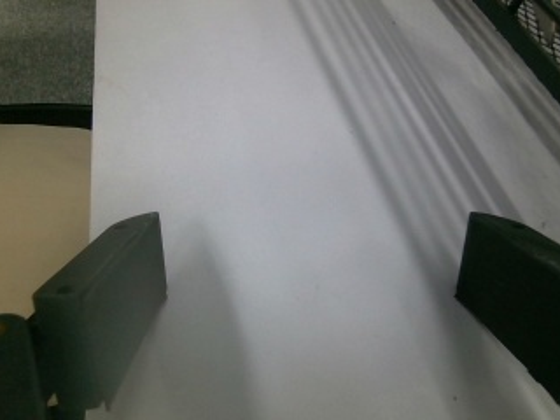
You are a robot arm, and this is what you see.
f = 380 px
Operator: Camera distance of pixel column 300, row 167? A rough figure will do.
Robot: about 0.12 meters
Operator: Hey, which is nearer the camera, pixel column 7, row 305 or pixel column 545, row 114?
Robot: pixel column 545, row 114
Operator: Say the depth of pixel column 356, row 378. A rough figure will do.
Robot: about 0.09 meters
Operator: How much deeper does pixel column 14, row 305 sit in the image than pixel column 86, row 308? A rough figure will do.
Robot: about 0.13 meters
